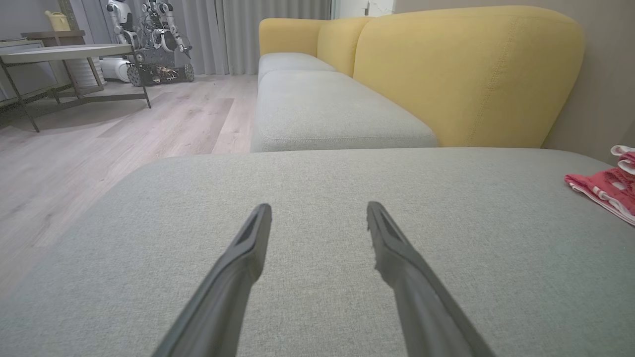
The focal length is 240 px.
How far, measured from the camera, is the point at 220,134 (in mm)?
1522

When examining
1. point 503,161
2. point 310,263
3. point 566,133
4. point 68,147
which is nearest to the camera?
point 310,263

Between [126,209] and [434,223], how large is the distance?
1.362ft

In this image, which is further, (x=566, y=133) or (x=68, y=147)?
(x=68, y=147)

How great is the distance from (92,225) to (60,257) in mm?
52

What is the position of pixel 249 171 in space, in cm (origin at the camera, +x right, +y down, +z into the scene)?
(-11.7, -3.1, 41.5)

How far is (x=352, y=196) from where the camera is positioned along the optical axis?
348 mm

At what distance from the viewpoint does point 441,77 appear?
0.767 metres

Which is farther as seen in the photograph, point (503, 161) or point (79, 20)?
point (79, 20)

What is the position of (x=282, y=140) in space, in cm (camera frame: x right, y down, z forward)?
(-9.4, -13.0, 65.0)

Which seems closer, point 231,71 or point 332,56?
point 332,56

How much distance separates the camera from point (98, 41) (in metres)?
2.871

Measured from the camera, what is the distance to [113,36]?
9.116ft

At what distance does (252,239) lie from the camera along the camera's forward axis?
0.083m

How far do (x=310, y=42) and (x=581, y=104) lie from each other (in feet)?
8.161

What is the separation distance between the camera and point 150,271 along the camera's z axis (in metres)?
0.243

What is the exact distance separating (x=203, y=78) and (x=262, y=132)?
117.85 inches

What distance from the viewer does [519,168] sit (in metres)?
0.446

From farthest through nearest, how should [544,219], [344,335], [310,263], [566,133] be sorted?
[566,133]
[544,219]
[310,263]
[344,335]

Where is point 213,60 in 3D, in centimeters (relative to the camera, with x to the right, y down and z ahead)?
(-143.3, -176.3, 327.3)

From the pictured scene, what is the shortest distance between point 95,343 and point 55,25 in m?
3.190

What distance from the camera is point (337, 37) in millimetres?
1841

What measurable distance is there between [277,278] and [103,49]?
7.000 ft
